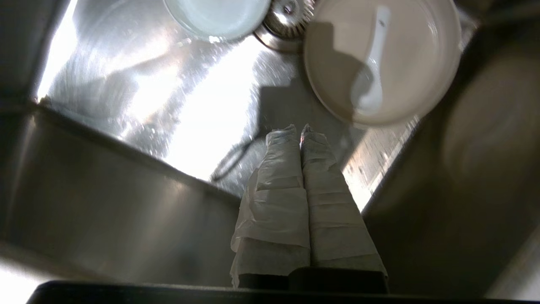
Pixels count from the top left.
**depth of the spot at (272, 74) relative to the spot at (175, 17), how much more
1. 0.13 metres 2. 0.06 metres**
2.

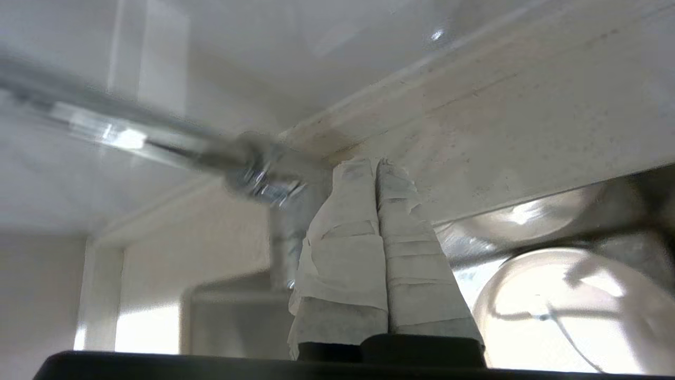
**depth of the spot at (273, 321) relative to the spot at (495, 325), how much more
1. 0.21 metres 2. 0.12 metres 3. 0.37 metres**
2.

